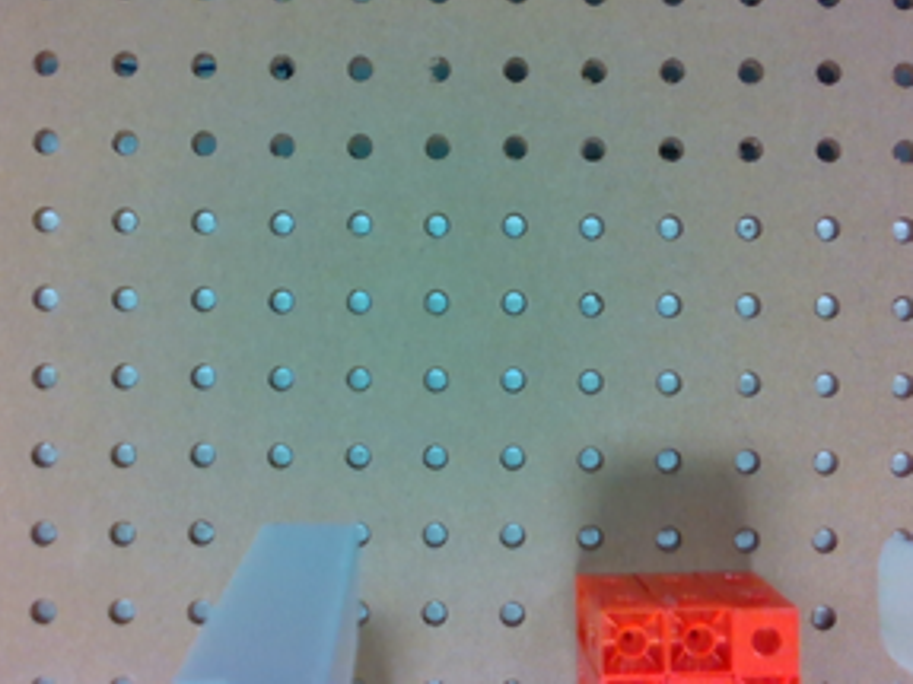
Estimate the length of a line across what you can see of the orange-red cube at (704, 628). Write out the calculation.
Real span ≈ 6.3 cm
Endpoints: (580, 628), (800, 628)
Apparent span = 800 - 580 = 220 px
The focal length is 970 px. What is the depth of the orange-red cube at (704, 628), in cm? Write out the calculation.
Depth = focal length * real span / apparent span = 970 * 6.3 / 220 = 27.8 cm
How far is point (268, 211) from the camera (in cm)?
31.9
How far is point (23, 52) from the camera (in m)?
0.32
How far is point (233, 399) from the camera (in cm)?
32.0
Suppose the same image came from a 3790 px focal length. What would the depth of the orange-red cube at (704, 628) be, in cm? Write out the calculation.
Depth = focal length * real span / apparent span = 3790 * 6.3 / 220 = 108.5 cm
